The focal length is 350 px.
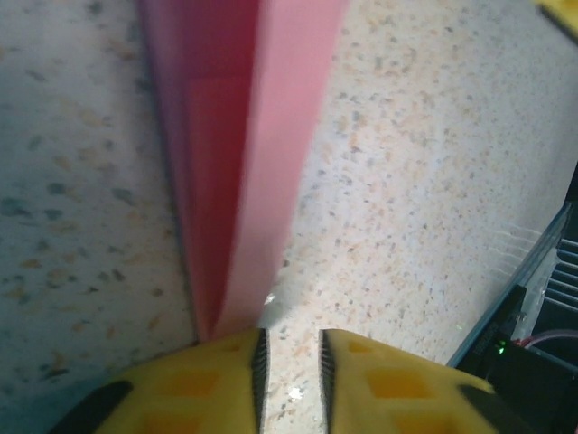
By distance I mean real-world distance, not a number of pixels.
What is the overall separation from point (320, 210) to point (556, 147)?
1.030 ft

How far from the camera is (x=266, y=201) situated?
0.08m

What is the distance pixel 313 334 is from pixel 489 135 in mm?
138

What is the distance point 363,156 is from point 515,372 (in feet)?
0.96

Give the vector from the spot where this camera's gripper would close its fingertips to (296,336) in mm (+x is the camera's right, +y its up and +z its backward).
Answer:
(1, -3, -16)

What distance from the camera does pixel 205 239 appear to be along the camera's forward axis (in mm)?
71

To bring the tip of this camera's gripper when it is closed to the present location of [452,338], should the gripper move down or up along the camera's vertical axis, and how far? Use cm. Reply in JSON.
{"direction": "down", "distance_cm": 5.3}

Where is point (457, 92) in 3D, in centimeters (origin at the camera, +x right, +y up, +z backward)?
(6.6, 4.8, -13.6)

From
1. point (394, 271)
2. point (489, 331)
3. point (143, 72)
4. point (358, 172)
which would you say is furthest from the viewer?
point (489, 331)

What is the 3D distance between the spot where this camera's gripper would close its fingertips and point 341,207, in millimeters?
41

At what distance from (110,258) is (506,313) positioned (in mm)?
379

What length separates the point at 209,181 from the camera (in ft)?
0.22

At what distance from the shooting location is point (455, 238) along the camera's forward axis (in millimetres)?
187

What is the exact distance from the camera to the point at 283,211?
0.08 m

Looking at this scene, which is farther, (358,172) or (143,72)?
(358,172)

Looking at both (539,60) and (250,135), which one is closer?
(250,135)

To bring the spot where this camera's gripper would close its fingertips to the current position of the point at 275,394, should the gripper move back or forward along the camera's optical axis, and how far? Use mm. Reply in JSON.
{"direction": "forward", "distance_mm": 17}

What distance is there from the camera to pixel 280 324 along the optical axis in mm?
101

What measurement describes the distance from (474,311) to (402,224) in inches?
7.16

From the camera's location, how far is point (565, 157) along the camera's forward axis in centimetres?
35.6

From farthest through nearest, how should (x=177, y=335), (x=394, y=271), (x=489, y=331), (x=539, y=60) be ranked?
(x=489, y=331)
(x=539, y=60)
(x=394, y=271)
(x=177, y=335)

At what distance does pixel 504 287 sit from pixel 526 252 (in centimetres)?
5.5

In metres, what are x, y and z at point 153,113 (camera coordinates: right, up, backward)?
(-0.023, 0.017, -0.059)

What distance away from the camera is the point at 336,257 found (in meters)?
0.11

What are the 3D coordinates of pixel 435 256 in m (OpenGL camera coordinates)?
(0.073, -0.020, -0.174)

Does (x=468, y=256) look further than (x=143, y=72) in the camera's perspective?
Yes

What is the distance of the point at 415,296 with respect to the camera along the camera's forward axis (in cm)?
17.1
